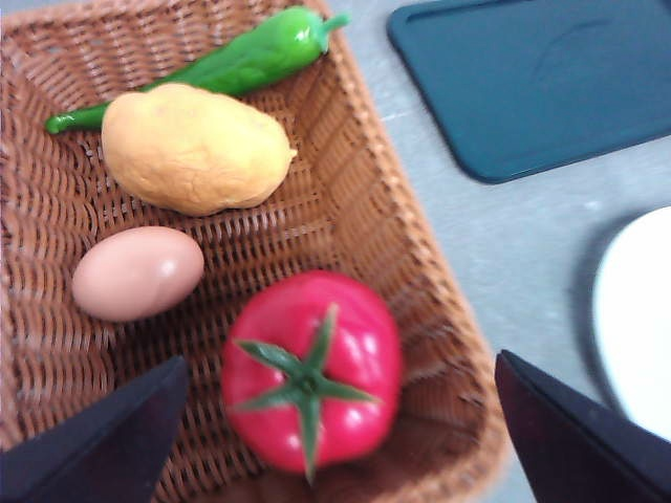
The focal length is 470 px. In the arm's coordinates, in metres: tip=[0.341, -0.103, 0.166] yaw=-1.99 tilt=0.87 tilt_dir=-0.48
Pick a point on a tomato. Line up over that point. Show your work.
Tomato: at (311, 370)
Going straight down, the gripper lands at: (335, 414)
Error right in the picture: about -0.010 m
Error up in the picture: about 0.014 m
Picture right, in the arm's axes = (cos(yaw), sin(yaw)) = (cos(-1.99), sin(-1.99)) = (-0.407, -0.913)
Picture up, in the arm's axes = (-sin(yaw), cos(yaw)) = (0.913, -0.407)
Move = error right * picture right + error up * picture up = -0.010 * (-0.407, -0.913) + 0.014 * (0.913, -0.407) = (0.017, 0.003) m
Target = tip + move = (0.341, -0.103) + (0.017, 0.003) = (0.358, -0.100) m
Distance to move = sqrt(0.017^2 + 0.003^2) = 0.017 m
Lined up before the move (within 0.02 m)? 0.017 < 0.02, so yes
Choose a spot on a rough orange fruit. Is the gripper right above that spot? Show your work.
Rough orange fruit: at (196, 149)
Going straight down, the gripper lands at: (335, 414)
Error right in the picture: about -0.068 m
Error up in the picture: about 0.123 m
Picture right, in the arm's axes = (cos(yaw), sin(yaw)) = (cos(-1.99), sin(-1.99)) = (-0.407, -0.913)
Picture up, in the arm's axes = (-sin(yaw), cos(yaw)) = (0.913, -0.407)
Move = error right * picture right + error up * picture up = -0.068 * (-0.407, -0.913) + 0.123 * (0.913, -0.407) = (0.140, 0.012) m
Target = tip + move = (0.341, -0.103) + (0.140, 0.012) = (0.481, -0.091) m
Distance to move = sqrt(0.140^2 + 0.012^2) = 0.141 m
Lined up (within 0.02 m)? 0.141 >= 0.02, so no
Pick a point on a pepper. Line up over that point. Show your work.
Pepper: at (231, 64)
Going straight down, the gripper lands at: (335, 414)
Error right in the picture: about -0.060 m
Error up in the picture: about 0.194 m
Picture right, in the arm's axes = (cos(yaw), sin(yaw)) = (cos(-1.99), sin(-1.99)) = (-0.407, -0.913)
Picture up, in the arm's axes = (-sin(yaw), cos(yaw)) = (0.913, -0.407)
Move = error right * picture right + error up * picture up = -0.060 * (-0.407, -0.913) + 0.194 * (0.913, -0.407) = (0.202, -0.024) m
Target = tip + move = (0.341, -0.103) + (0.202, -0.024) = (0.543, -0.127) m
Distance to move = sqrt(0.202^2 + (-0.024)^2) = 0.203 m
Lined up before the move (within 0.02 m)? 0.203 >= 0.02, so no
